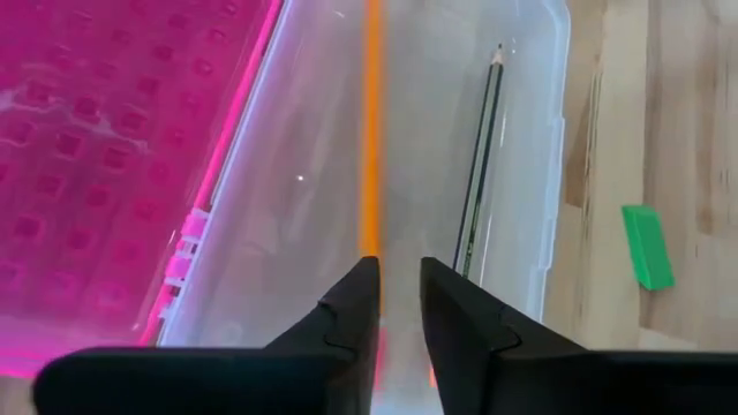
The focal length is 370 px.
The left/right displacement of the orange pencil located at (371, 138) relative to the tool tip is 0.011m to the left.
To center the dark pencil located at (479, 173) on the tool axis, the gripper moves 0.045m to the right and 0.007m up.
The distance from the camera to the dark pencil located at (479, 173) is 0.195m.
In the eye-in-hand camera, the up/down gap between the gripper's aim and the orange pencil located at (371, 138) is 0.026m up.
